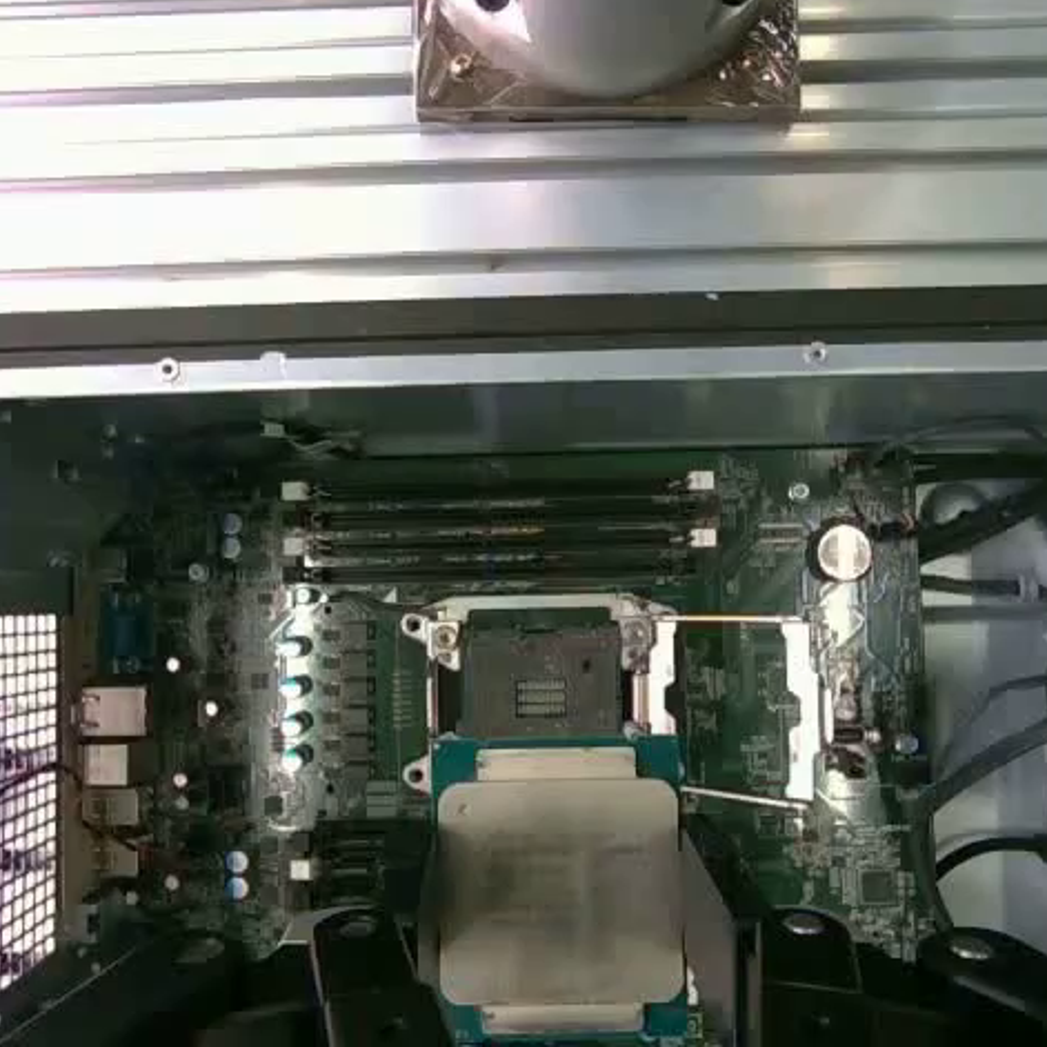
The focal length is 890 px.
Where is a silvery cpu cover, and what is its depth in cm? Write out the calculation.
Position in the image: (505, 47)
Endpoints: (416, 50), (796, 50)
Apparent size = 796 - 416 = 380 px
Actual size ≈ 15.6 cm
Distance = focal length * actual size / apparent size = 890 * 15.6 / 380 = 36.5 cm
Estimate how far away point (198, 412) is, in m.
0.267
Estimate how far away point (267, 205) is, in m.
0.371
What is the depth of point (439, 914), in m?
0.151
